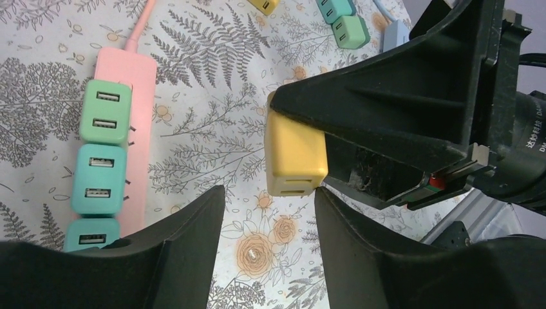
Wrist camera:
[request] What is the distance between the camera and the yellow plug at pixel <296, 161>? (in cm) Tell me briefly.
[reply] Maybe 12.5cm.
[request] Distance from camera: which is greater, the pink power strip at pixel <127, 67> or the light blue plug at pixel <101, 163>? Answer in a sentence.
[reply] The pink power strip is deeper.
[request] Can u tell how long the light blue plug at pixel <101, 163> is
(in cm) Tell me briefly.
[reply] 4.1cm.
